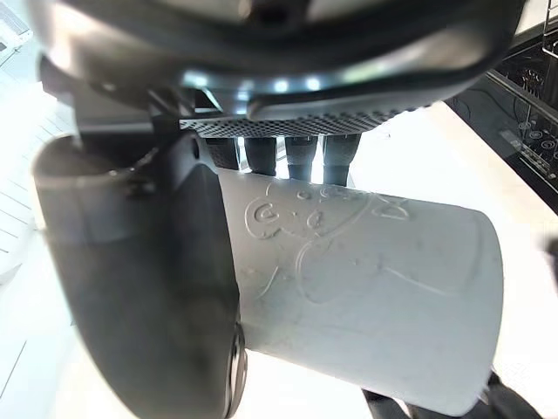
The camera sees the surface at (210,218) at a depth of 64 millimeters.
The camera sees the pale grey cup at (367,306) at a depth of 77 millimeters.
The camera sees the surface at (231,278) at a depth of 74 millimeters.
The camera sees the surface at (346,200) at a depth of 98 millimeters.
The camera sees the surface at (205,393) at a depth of 65 millimeters.
